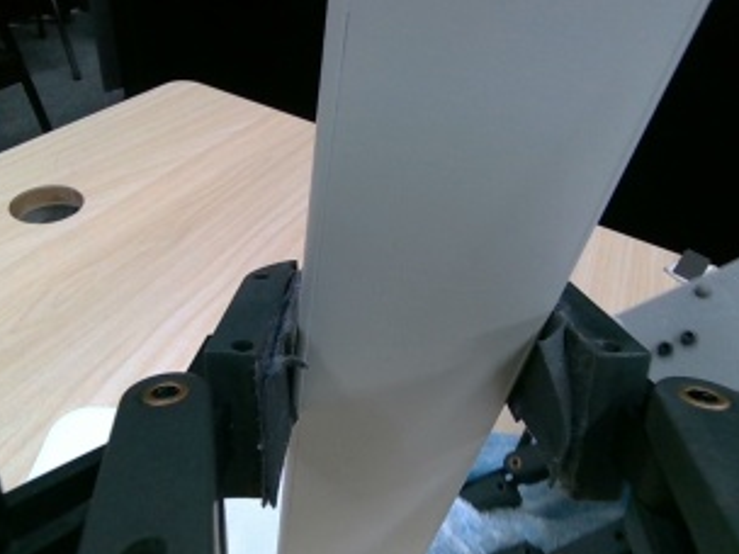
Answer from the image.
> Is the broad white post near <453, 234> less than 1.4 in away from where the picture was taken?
no
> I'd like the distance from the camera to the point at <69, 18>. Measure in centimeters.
The camera is 226.1 cm from the point at <69, 18>.
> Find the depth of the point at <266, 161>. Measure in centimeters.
I'd say 47.3 cm.
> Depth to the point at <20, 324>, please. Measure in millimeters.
Roughly 301 mm from the viewpoint.
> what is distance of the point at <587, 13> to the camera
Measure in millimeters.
About 59 mm.
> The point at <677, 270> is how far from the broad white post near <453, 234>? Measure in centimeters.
I'd say 43.7 cm.
